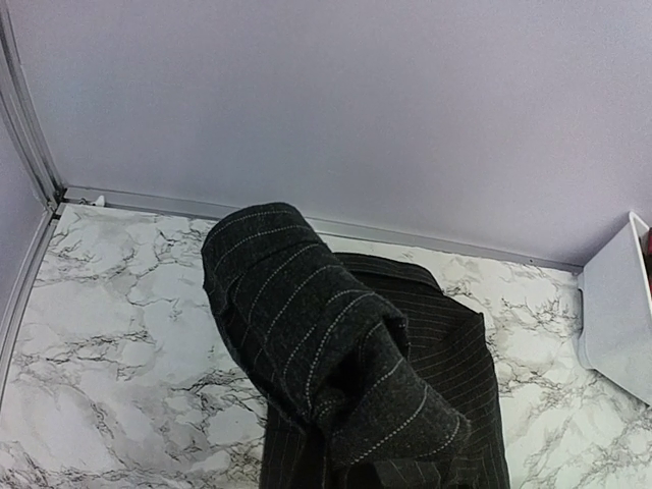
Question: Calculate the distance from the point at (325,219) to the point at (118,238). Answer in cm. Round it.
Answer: Roughly 28 centimeters.

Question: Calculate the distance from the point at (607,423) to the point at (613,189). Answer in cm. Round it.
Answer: Roughly 39 centimeters.

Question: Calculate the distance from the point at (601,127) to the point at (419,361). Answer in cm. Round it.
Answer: Roughly 36 centimeters.

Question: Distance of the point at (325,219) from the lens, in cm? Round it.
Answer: Roughly 48 centimeters.

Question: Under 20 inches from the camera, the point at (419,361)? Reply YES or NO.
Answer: YES.

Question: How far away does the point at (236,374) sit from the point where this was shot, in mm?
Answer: Roughly 328 millimeters.

